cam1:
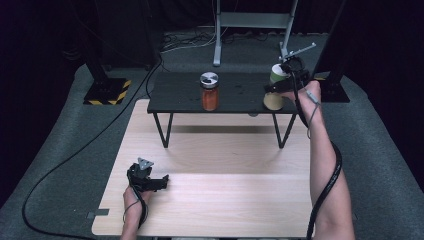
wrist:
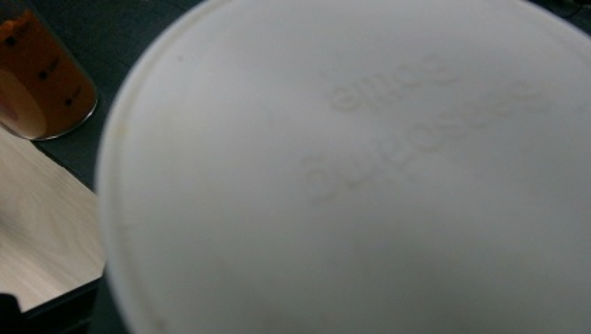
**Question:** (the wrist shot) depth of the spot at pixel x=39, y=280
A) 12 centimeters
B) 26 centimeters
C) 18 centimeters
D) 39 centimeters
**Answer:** D

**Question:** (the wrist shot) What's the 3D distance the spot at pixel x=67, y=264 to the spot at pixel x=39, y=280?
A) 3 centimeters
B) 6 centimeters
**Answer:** A

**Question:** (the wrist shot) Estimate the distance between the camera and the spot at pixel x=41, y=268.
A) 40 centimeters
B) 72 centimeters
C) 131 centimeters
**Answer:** A

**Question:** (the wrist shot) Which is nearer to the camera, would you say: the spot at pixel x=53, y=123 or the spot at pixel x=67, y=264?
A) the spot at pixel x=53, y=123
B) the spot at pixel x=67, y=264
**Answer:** A

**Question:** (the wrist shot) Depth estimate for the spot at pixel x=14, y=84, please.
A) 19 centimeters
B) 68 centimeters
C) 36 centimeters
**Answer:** A

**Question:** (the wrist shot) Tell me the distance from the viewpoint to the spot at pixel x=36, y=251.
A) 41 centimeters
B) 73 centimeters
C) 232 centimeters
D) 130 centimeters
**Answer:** A

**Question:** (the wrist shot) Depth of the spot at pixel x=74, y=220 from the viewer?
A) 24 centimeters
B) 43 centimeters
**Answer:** B

